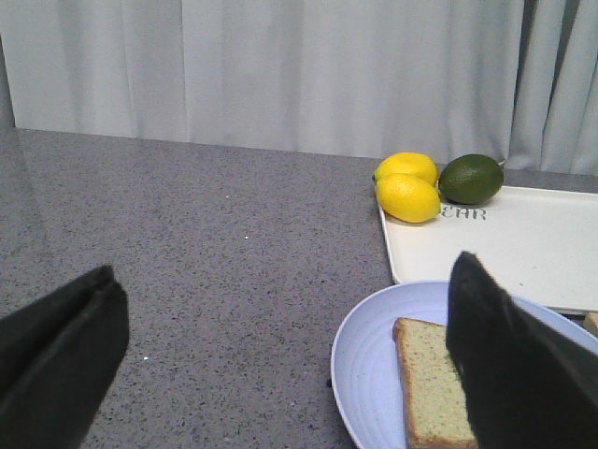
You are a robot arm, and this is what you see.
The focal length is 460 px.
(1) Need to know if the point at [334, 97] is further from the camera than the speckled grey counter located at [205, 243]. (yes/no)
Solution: Yes.
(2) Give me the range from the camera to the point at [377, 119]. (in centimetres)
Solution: 72.9 centimetres.
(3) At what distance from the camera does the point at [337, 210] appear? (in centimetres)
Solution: 58.9 centimetres.
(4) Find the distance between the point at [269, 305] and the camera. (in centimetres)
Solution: 42.1 centimetres.
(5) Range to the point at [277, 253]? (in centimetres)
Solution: 49.6 centimetres.
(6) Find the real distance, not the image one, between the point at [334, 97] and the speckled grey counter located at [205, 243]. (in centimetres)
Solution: 33.8 centimetres.
